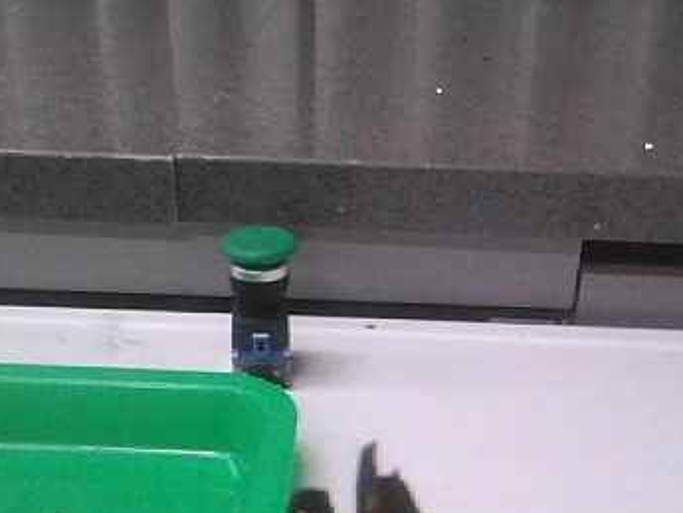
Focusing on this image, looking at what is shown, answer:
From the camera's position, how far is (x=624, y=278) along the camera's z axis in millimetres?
553

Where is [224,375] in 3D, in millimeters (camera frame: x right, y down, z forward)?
(-53, 54, 438)

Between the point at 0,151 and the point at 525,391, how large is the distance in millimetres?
305

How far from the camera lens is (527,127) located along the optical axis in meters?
0.591

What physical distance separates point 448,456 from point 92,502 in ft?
0.517

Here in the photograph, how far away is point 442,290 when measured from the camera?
565 mm

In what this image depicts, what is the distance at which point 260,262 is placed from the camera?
0.461 metres

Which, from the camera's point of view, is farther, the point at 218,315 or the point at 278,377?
the point at 218,315

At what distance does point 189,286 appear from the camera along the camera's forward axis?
56.8cm

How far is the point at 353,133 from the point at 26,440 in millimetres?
253

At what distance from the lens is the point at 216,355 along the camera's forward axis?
1.703 feet

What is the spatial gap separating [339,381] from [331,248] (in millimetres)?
87

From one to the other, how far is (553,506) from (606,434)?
2.55 inches

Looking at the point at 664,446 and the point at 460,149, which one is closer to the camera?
the point at 664,446

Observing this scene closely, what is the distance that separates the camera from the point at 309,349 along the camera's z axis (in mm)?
528

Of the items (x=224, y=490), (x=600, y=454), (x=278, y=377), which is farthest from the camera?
(x=278, y=377)

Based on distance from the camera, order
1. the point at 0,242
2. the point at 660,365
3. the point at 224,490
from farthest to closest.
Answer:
1. the point at 0,242
2. the point at 660,365
3. the point at 224,490

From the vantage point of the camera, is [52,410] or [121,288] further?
[121,288]

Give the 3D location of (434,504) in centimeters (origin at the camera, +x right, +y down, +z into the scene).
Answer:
(3.9, 10.5, 40.9)

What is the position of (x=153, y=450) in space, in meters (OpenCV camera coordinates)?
(-0.084, 0.087, 0.432)

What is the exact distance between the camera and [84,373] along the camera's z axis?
1.434ft

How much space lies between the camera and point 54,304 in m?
0.576

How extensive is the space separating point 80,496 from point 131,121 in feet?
0.826
